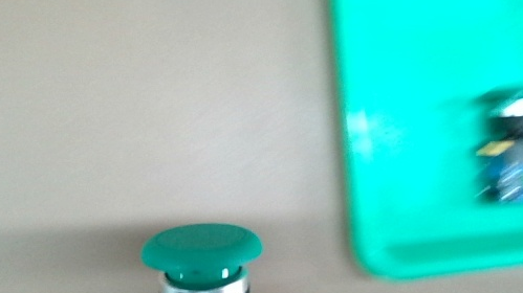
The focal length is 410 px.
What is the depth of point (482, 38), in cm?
28.9
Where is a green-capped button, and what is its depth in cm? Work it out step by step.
Position in the image: (199, 256)
Endpoints: (142, 256), (257, 256)
Span in pixels = 257 - 142 = 115 px
Real span ≈ 3.8 cm
Depth = focal length × real span / span in pixels = 410 × 3.8 / 115 = 13.5 cm
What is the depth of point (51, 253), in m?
0.270
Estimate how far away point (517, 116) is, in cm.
28.5
